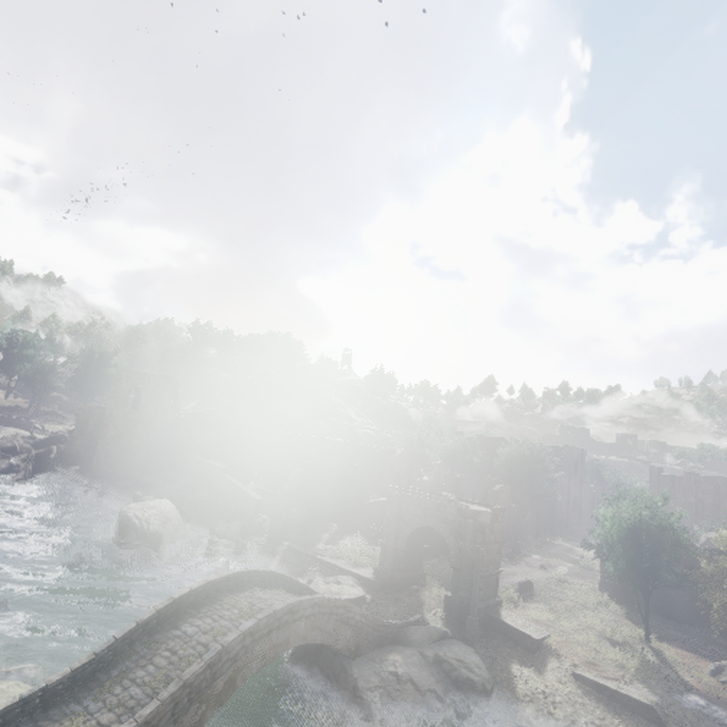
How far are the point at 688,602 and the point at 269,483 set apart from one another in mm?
40284

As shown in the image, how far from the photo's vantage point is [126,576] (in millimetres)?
31636

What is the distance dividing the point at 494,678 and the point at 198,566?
2070cm

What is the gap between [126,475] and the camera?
49.1m

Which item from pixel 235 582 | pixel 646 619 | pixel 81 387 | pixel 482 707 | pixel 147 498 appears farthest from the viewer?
pixel 81 387

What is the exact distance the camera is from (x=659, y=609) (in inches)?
1429

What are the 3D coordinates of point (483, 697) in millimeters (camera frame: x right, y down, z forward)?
(5531, 15363, 22198)

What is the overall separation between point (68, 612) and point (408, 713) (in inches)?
718

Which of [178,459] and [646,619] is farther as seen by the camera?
[178,459]

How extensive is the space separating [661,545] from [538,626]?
361 inches

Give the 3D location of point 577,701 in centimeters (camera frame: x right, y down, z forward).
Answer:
(1001, 1583, 2257)

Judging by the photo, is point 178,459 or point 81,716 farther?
point 178,459

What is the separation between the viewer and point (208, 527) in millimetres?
40178

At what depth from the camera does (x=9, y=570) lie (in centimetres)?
2862

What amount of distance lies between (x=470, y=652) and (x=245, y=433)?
1607 inches

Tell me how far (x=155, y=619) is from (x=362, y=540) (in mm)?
25358

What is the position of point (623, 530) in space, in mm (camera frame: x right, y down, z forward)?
(16353, 10495, 29668)

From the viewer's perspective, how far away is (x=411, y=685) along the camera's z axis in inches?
833

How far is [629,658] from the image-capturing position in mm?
26083

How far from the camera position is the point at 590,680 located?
23619 mm

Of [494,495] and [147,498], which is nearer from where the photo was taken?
[147,498]

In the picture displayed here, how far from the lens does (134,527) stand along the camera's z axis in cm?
3373

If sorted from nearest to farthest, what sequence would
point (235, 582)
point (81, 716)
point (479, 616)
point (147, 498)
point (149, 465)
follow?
point (81, 716) < point (235, 582) < point (479, 616) < point (147, 498) < point (149, 465)
